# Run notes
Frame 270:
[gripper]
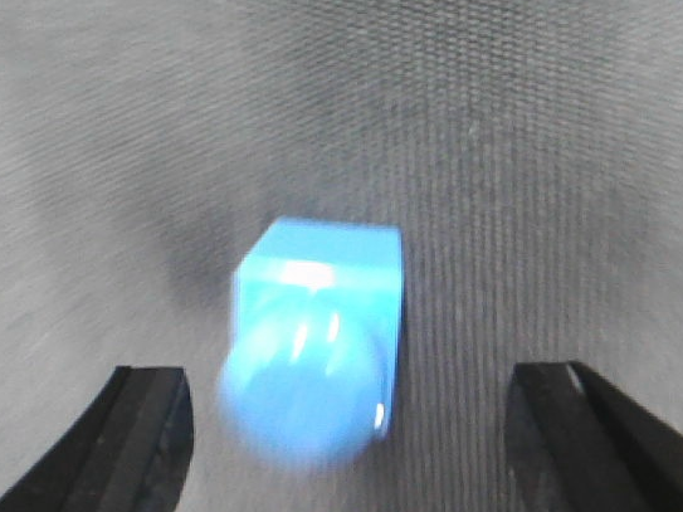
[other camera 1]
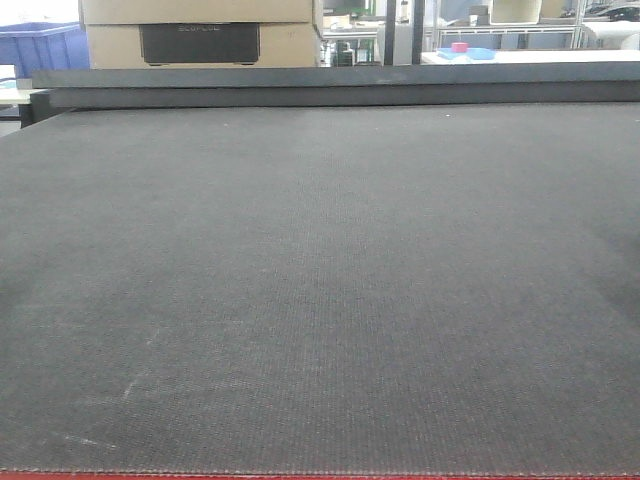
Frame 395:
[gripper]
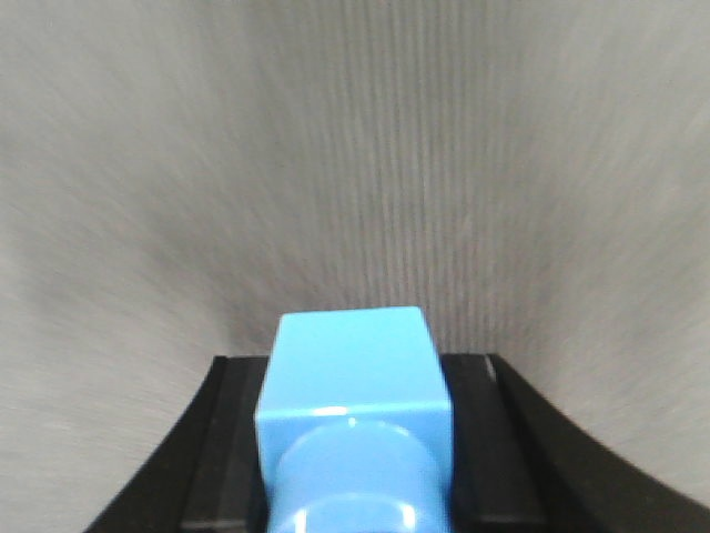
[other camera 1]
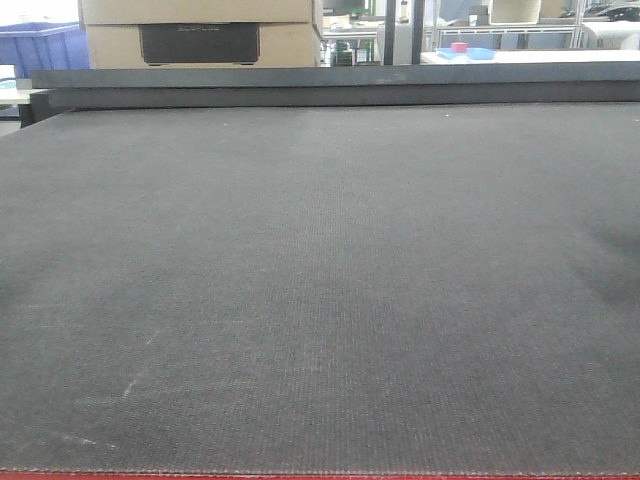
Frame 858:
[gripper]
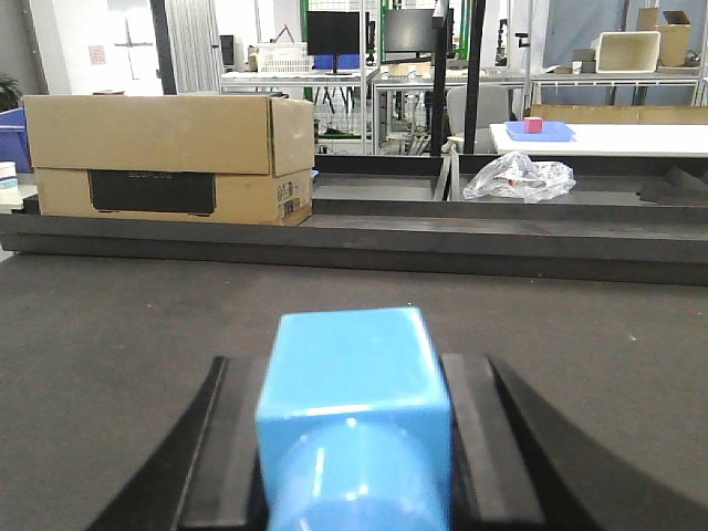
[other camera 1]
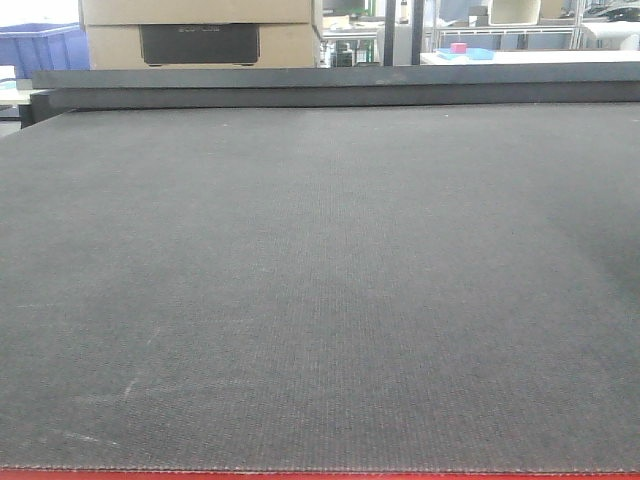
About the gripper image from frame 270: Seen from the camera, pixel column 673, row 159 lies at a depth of 13.6 cm.
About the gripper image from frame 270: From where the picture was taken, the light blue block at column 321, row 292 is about 11.9 cm away.
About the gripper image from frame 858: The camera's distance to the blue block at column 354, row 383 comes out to 8.9 cm.
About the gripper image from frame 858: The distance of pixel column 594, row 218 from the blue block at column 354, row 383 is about 105.8 cm.
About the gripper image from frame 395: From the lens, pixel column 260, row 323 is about 14.1 cm away.
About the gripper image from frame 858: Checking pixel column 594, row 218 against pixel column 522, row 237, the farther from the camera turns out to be pixel column 594, row 218.
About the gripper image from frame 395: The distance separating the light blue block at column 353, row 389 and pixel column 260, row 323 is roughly 6.0 cm.
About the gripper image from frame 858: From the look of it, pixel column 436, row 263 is 90.6 cm from the camera.
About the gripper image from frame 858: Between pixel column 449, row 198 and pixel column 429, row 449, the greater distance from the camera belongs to pixel column 449, row 198.
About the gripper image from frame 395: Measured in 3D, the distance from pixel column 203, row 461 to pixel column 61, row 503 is 10.8 cm.
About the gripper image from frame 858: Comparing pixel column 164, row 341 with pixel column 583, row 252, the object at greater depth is pixel column 583, row 252.
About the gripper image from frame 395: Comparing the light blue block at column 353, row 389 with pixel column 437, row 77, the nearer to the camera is the light blue block at column 353, row 389.
